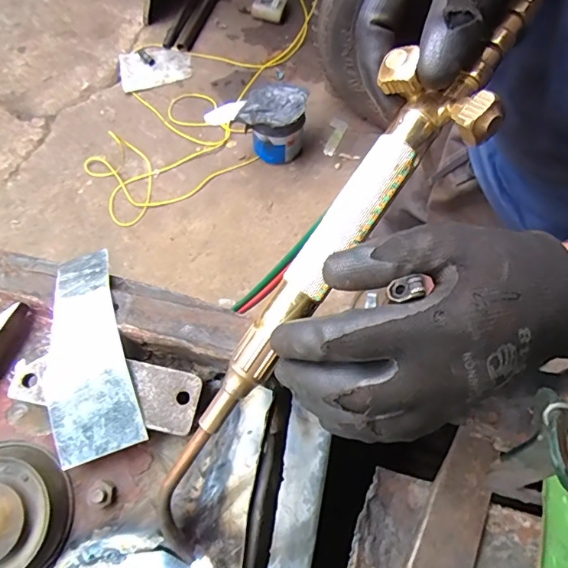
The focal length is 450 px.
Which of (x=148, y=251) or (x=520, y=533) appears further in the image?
(x=148, y=251)

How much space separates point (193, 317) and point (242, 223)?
1.167 metres

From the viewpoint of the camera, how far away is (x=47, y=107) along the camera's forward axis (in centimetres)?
156.9

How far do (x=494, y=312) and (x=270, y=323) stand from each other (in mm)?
118

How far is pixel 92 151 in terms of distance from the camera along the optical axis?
1.522 m

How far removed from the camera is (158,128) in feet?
5.302

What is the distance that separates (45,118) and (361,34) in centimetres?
163.7

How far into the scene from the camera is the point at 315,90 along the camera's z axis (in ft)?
5.623

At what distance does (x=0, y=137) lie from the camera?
1496mm

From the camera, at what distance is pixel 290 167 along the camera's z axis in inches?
60.60

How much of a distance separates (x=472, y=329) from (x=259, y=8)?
2.036m

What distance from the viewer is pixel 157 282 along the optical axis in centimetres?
133.8

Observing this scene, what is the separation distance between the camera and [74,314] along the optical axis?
305 mm

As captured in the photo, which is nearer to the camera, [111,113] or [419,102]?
[419,102]

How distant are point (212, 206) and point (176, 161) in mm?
222

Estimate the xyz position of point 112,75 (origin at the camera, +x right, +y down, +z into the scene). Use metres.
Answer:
(-0.665, -0.813, 1.694)

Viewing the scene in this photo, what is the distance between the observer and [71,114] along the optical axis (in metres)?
1.590

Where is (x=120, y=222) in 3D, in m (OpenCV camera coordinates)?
(-0.513, -0.198, 1.411)

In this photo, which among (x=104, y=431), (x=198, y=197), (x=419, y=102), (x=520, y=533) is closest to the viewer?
(x=419, y=102)

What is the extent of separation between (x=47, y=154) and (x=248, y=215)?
0.712 meters

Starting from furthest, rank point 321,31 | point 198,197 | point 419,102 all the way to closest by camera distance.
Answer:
point 198,197 → point 321,31 → point 419,102

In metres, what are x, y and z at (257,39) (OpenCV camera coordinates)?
(-0.113, -1.033, 1.819)

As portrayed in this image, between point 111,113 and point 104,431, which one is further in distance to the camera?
point 111,113
